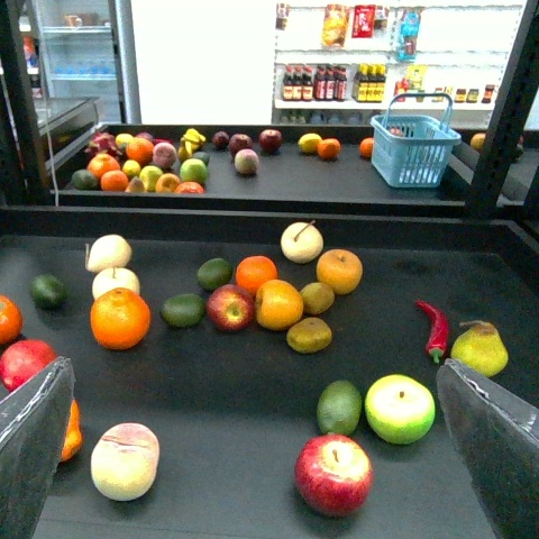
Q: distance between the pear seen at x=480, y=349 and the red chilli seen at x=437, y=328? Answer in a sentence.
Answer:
I'd say 3.8 in.
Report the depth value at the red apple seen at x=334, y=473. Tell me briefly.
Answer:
18.8 in from the camera.
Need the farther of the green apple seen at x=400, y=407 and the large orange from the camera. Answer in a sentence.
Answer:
The large orange is further.
